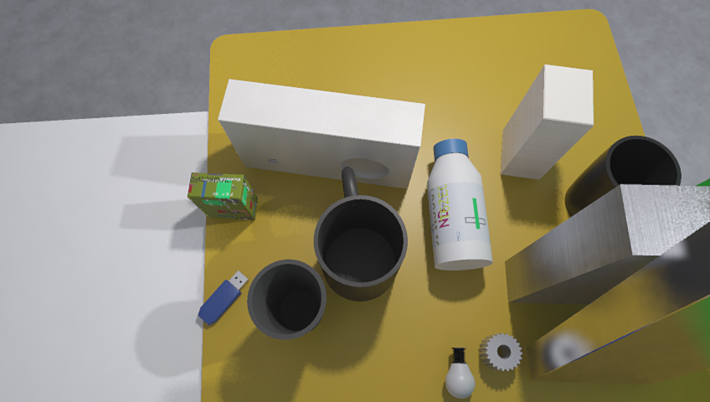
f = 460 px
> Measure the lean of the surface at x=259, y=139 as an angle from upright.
0°
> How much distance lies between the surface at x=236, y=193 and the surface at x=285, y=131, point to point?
0.06 metres
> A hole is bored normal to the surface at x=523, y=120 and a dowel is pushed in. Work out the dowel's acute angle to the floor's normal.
90°
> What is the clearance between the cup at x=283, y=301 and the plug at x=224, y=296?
0.03 metres
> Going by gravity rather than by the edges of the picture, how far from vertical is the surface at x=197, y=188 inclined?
90°
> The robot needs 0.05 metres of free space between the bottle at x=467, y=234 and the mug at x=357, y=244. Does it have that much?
No
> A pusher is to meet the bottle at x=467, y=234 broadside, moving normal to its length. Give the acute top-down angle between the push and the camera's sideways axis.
1°
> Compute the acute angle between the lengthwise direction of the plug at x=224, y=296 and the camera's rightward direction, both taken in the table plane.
51°
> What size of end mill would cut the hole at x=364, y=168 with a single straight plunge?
0.04 metres
